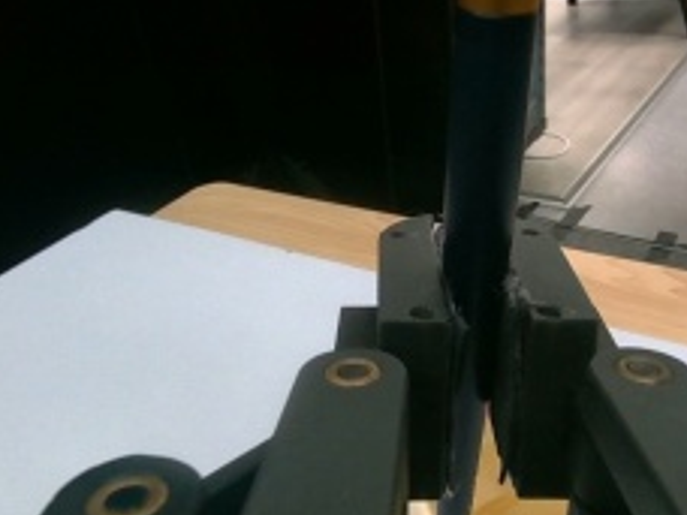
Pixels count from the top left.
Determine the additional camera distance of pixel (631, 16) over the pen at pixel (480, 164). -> 3.203 metres
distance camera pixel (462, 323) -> 0.089 metres
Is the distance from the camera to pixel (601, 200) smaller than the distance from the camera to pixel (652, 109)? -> yes
